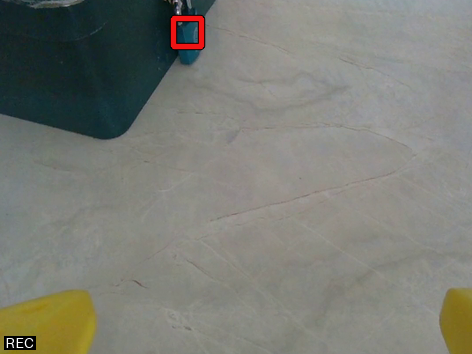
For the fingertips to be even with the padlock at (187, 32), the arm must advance 15.5 cm.
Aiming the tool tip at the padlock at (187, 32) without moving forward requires 4.7 cm to the left and 6.1 cm up.
